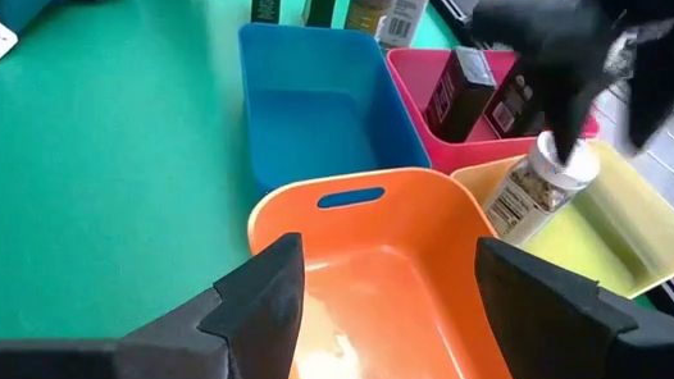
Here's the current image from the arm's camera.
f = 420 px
1. Which one is closer to the lens, the jar @ (541, 188) or the surface at (90, 41), in this image? Answer in JSON.
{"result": "jar @ (541, 188)"}
2. What depth would a depth sensor at the camera report for the surface at (237, 234) in cm? A rough figure will do. Answer in JSON.
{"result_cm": 31}
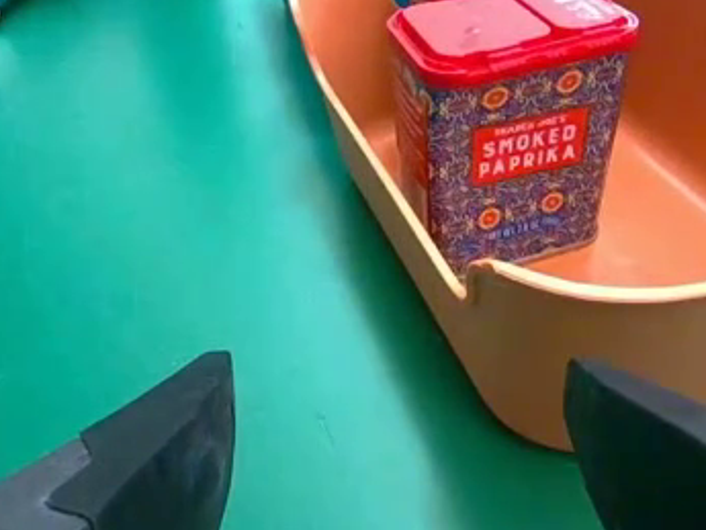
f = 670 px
3. Which one is closer to the lens, the orange tray @ (662, 324) or the surface at (475, 490), in this image? Answer in JSON.
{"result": "orange tray @ (662, 324)"}
4. What depth would a depth sensor at the camera report for the red paprika tins @ (510, 91) in cm? A rough figure will do. Answer in JSON.
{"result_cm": 19}
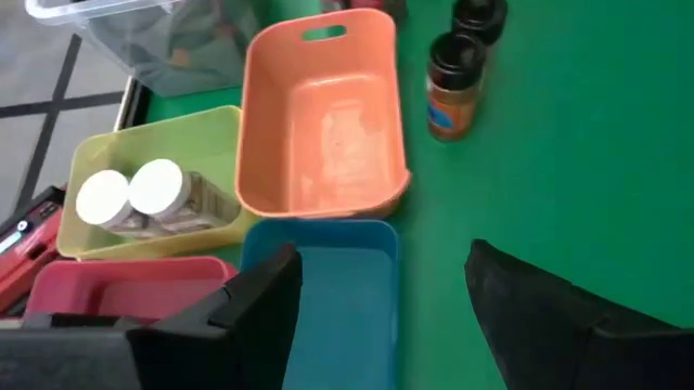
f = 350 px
5. Which one is closer to the lens, the surface at (148, 118) or the blue tray @ (336, 293), in this image? Answer in JSON.
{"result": "blue tray @ (336, 293)"}
6. What depth would a depth sensor at the camera report for the surface at (97, 290) in cm? A rough figure will do. Answer in JSON.
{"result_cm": 37}
